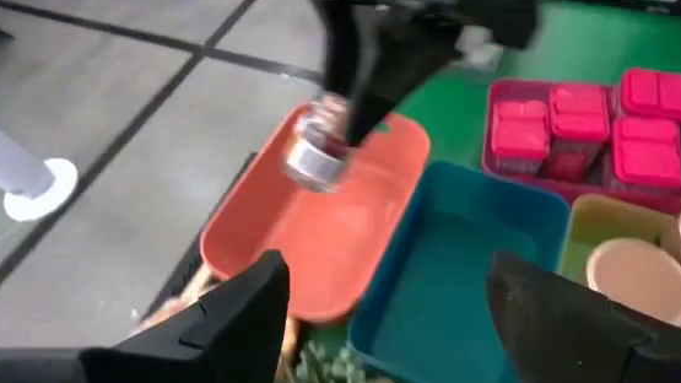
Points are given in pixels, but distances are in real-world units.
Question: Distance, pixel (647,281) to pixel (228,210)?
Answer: 0.335 m.

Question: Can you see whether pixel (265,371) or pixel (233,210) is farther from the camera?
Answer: Pixel (233,210).

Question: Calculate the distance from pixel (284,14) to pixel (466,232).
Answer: 2.029 m.

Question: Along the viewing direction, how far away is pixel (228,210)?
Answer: 0.378 m.

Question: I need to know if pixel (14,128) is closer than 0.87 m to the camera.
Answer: No.

